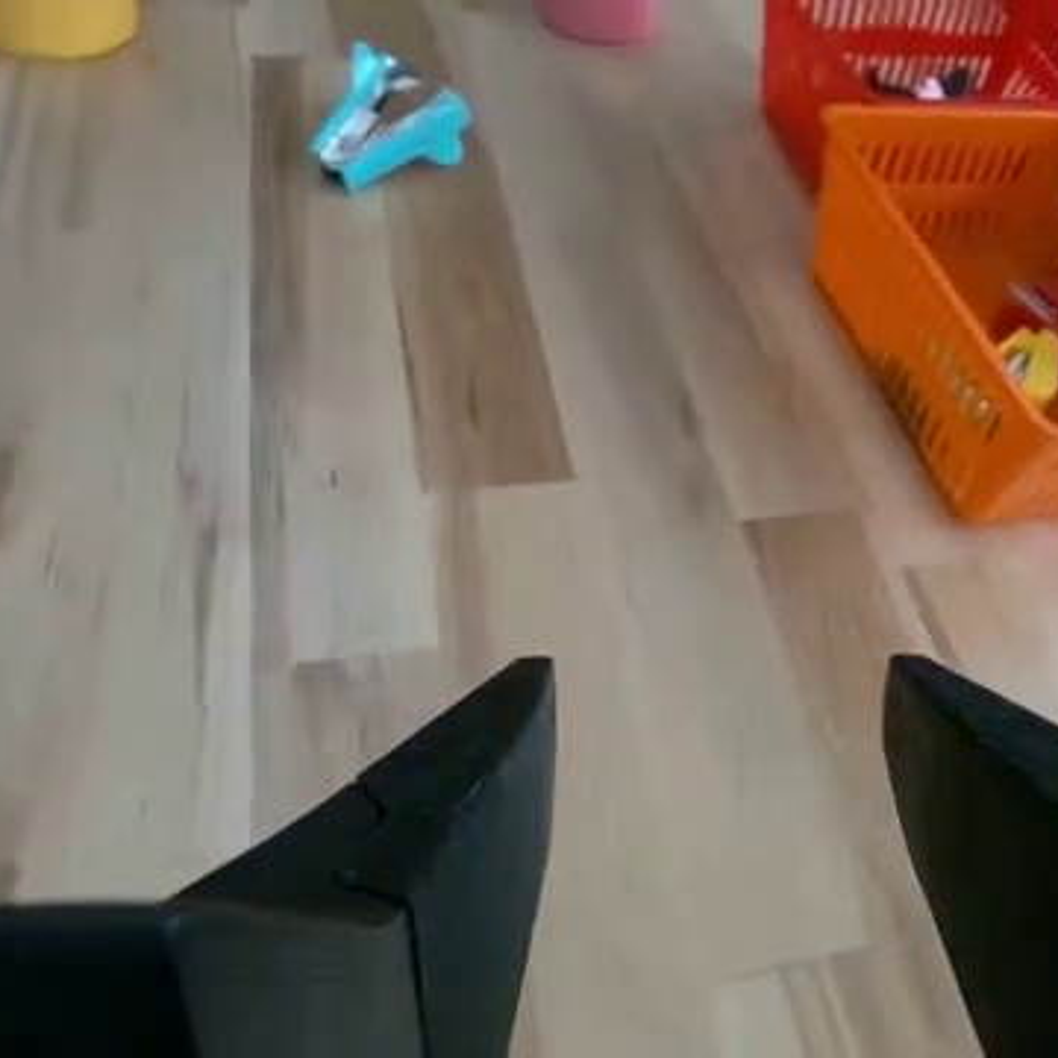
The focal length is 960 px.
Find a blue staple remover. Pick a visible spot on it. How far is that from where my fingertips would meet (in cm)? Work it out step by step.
Where the fingertips would meet: pixel (738, 691), depth ≈ 10.9 cm
Blue staple remover: pixel (401, 119), depth ≈ 34.2 cm
Ahead = object depth − fingertip depth = 34.2 − 10.9 = 23.3 cm
Right of the fingertips ≈ -9.9 cm
Down from the fingertips ≈ -16.6 cm
Straight-line distance = √(ahead² + right² + down²) = √(23.3² + (-9.9)² + (-16.6)²) = 30.3 cm
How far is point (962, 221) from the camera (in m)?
0.37
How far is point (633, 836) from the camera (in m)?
0.21
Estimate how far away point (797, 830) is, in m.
0.22
